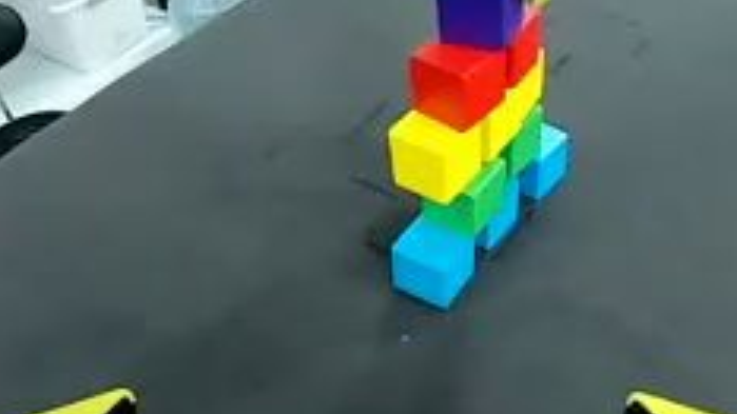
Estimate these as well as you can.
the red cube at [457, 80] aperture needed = 4 centimetres
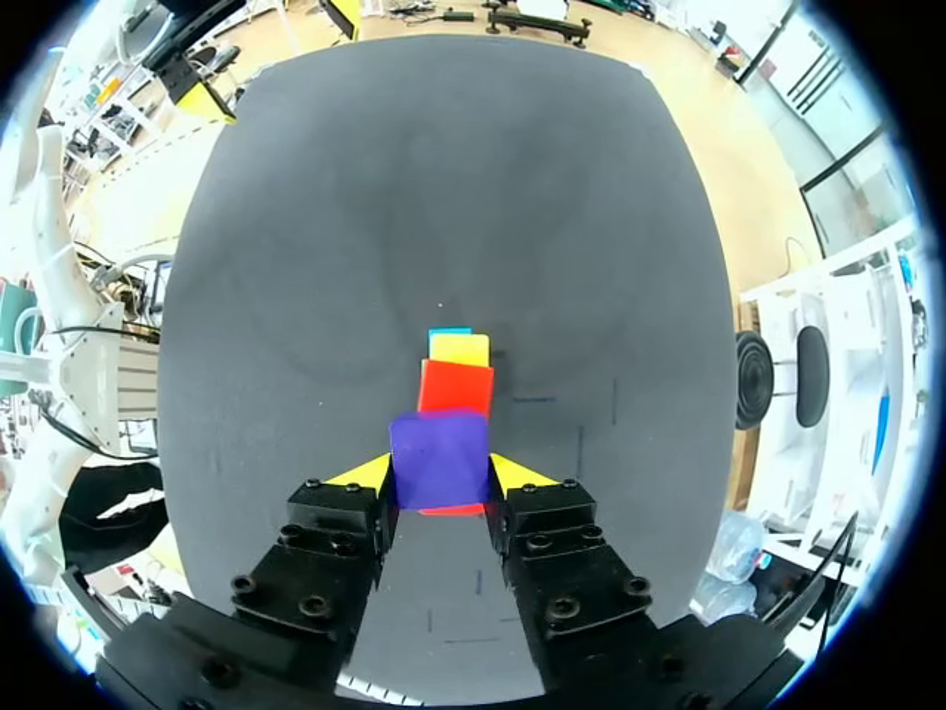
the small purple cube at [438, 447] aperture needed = 3 centimetres
